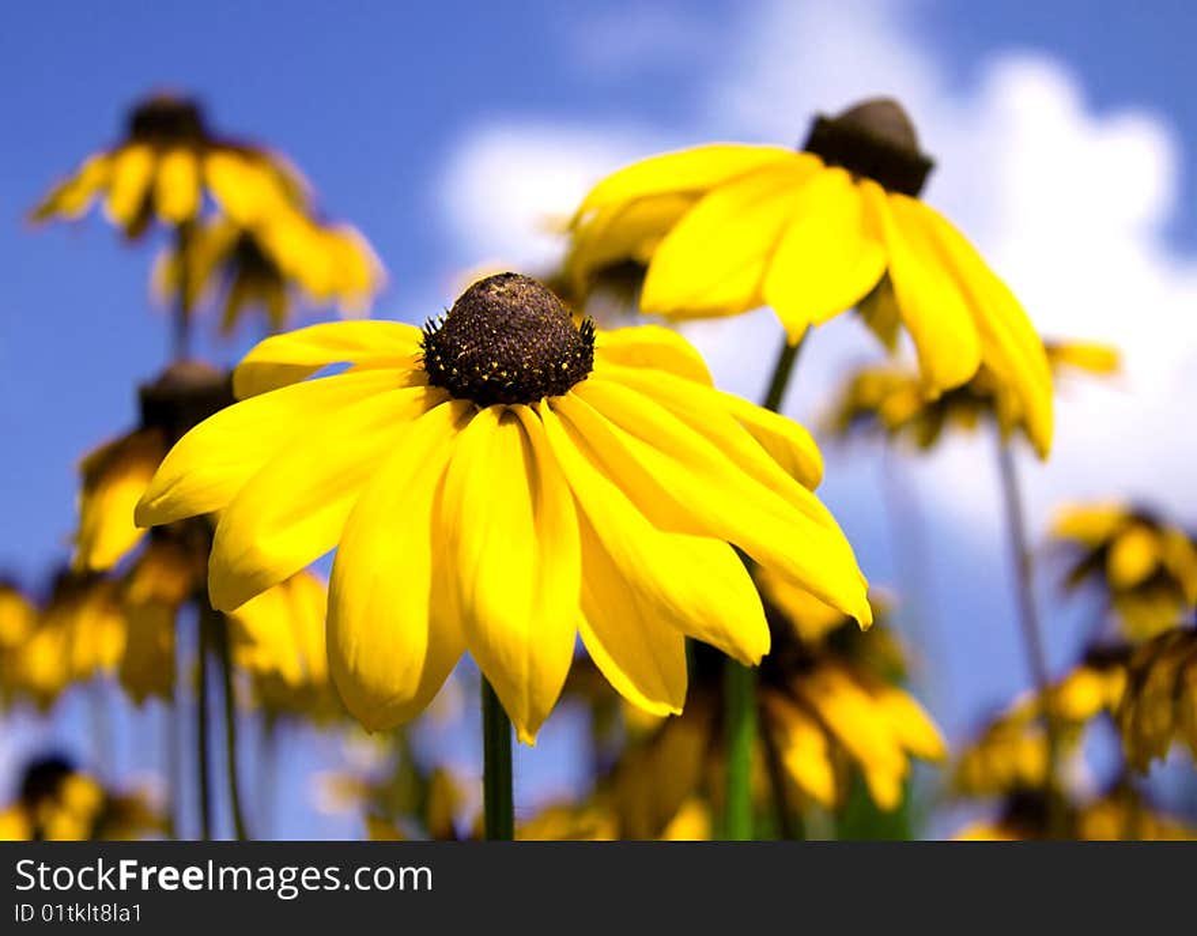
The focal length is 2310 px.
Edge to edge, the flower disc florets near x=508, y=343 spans 2 cm.
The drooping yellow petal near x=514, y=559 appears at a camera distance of 23 cm.
